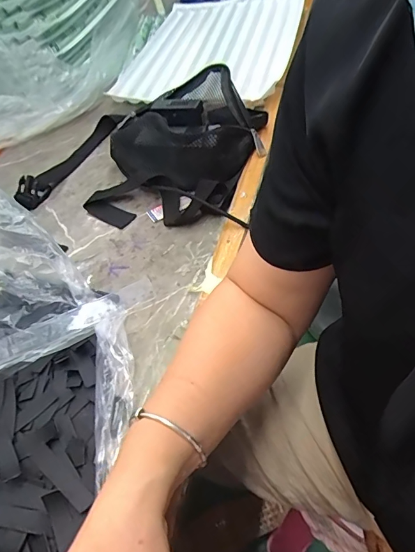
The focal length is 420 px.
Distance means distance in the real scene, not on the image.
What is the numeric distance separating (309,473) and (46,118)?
0.724 meters

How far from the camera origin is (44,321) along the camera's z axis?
46.4 cm

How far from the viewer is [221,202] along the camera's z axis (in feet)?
1.803

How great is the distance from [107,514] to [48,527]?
13.2 cm

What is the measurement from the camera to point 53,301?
1.545ft

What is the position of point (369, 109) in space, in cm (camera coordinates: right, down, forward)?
(8.5, -8.7, 21.9)

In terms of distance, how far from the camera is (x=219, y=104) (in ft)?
2.348

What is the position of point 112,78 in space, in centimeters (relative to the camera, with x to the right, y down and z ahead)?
(-19.5, -40.8, 86.5)

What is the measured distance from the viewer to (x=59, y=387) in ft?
1.344

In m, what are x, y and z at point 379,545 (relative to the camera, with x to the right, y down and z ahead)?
(0.194, 0.305, 0.475)

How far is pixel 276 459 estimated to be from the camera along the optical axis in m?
0.469

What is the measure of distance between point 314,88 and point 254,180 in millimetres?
327

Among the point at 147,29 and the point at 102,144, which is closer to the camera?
the point at 102,144

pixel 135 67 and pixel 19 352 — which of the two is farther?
pixel 135 67

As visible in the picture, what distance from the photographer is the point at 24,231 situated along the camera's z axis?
0.488 m

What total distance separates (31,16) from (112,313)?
0.595 m

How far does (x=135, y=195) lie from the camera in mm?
608

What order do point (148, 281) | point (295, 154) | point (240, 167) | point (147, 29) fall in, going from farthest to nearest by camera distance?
point (147, 29)
point (240, 167)
point (148, 281)
point (295, 154)

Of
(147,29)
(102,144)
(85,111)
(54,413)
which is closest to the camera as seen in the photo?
(54,413)

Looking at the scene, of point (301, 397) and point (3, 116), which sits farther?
point (3, 116)

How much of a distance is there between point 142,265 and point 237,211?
137mm

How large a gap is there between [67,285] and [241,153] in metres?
0.304

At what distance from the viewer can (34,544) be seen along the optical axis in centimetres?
31.9
